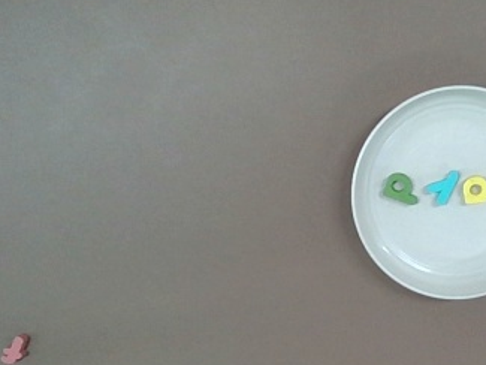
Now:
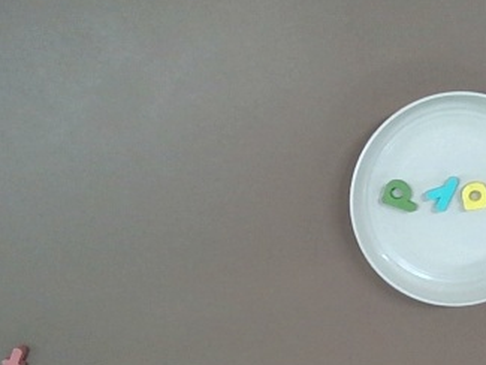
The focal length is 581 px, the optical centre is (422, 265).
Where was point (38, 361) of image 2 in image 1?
[39, 350]
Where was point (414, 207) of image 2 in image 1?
[415, 200]
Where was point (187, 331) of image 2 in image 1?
[188, 321]
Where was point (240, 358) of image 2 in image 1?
[240, 349]
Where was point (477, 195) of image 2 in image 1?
[478, 189]
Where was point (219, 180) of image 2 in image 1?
[221, 171]
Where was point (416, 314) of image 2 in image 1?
[416, 307]
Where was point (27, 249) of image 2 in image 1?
[30, 238]
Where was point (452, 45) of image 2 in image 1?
[454, 40]
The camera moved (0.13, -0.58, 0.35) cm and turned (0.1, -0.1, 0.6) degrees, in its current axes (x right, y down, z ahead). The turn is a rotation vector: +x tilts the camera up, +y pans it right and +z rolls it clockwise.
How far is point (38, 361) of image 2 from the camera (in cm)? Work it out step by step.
Same point in image 1: (39, 350)
Lens distortion: too large to triangulate
Depth by eye ≈ 57.4 cm
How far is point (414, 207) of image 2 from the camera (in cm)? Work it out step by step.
Same point in image 1: (415, 200)
Lens distortion: small
Corrected for the turn = (415, 200) rotated by (-0.1, 0.1, -0.6) degrees = (415, 201)
Shift in y = 201 − 207 = -6 px, too small to triangulate
Depth by eye ≈ 54.3 cm
